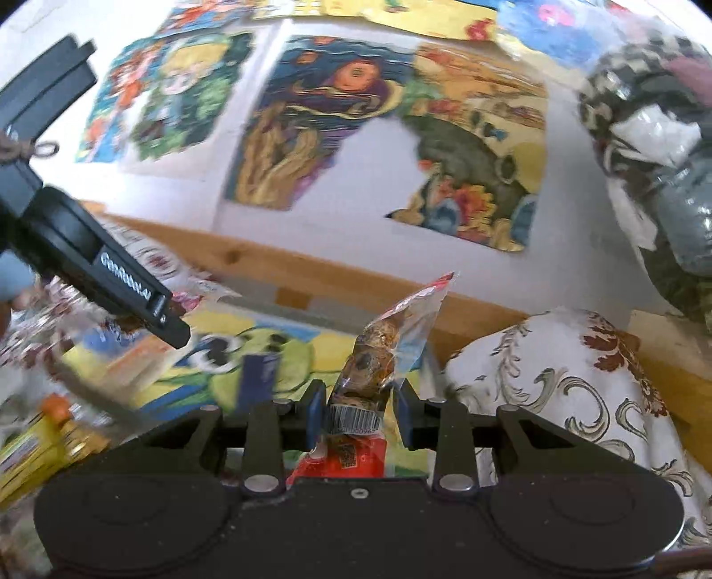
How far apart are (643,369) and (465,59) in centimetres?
58.2

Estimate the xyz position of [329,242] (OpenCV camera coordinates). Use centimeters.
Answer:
(-5.0, -10.6, 53.7)

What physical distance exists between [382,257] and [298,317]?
0.17m

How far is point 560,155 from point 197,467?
649mm

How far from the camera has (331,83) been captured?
0.50 m

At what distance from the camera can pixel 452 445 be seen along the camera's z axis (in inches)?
2.80

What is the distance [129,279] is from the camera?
12.0 centimetres

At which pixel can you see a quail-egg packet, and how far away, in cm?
(378,356), 14.6 cm

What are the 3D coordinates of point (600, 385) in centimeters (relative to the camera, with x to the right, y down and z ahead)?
(20.8, 6.8, 22.8)

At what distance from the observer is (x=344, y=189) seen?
0.52m

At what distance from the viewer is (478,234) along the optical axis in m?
0.51

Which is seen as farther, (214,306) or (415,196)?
(415,196)

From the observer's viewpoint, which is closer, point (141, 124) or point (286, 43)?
point (286, 43)

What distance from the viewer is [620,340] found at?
0.28 metres

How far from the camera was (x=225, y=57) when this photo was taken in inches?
20.15

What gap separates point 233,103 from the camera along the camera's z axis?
1.708 feet

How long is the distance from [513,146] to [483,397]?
431mm

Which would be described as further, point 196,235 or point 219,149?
point 219,149
